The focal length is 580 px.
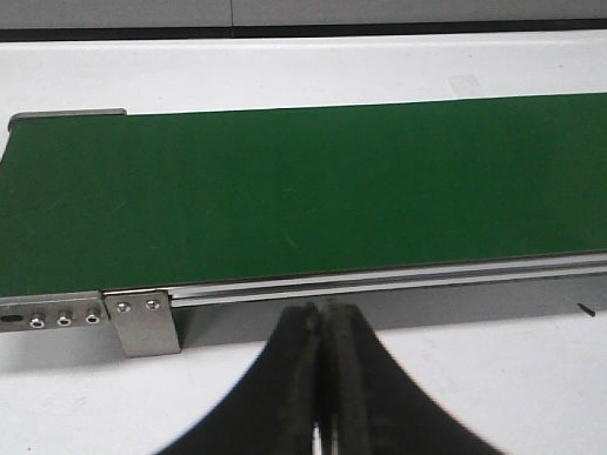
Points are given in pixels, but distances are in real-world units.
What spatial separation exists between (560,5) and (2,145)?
0.563m

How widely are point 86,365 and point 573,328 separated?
0.322 meters

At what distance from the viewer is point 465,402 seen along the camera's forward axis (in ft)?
1.188

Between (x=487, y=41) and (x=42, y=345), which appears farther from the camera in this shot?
(x=487, y=41)

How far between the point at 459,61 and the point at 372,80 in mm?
100

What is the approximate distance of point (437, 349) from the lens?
0.384m

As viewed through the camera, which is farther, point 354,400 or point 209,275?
point 209,275

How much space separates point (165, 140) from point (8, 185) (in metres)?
0.100

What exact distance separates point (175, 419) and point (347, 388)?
0.298 metres

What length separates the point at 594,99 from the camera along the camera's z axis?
44.9 cm

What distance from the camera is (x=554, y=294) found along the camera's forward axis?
1.362ft

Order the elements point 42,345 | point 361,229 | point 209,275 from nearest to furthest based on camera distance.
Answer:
1. point 209,275
2. point 361,229
3. point 42,345

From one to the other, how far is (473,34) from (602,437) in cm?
43.8

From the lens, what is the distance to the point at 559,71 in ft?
1.943

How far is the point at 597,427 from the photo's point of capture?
0.355 metres

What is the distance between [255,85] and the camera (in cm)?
55.8

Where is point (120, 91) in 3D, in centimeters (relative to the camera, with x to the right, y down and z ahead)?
(-16.9, -12.7, 54.2)

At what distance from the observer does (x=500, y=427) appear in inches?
13.90

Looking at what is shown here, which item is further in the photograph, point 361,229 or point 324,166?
point 324,166

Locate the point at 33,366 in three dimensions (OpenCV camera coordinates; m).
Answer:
(-0.167, 0.086, 0.369)

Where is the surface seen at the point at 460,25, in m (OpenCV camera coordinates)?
(0.174, -0.224, 0.635)

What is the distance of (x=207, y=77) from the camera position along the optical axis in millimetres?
562

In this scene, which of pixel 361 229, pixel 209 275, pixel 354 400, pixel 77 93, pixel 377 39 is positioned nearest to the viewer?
pixel 354 400
